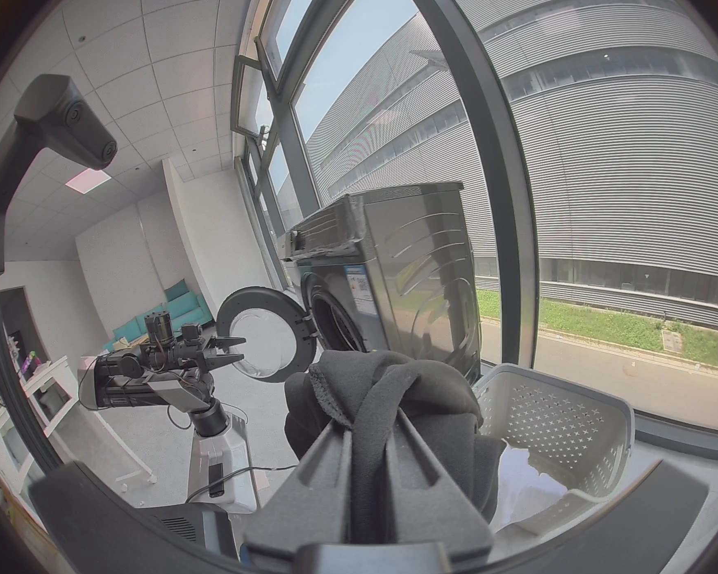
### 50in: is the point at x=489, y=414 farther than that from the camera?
no

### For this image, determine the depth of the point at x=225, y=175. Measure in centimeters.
379.3

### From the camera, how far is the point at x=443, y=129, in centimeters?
63.8

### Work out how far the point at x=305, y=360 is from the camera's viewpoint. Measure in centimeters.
88.3

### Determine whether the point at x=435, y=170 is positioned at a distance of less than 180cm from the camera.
yes

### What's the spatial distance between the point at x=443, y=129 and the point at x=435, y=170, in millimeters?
161

